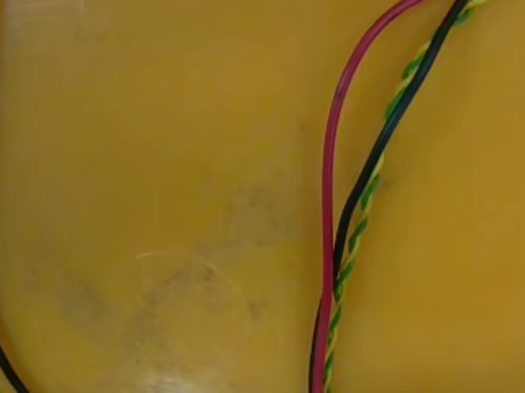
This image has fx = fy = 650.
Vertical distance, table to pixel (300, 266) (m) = 0.000
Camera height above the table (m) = 0.122
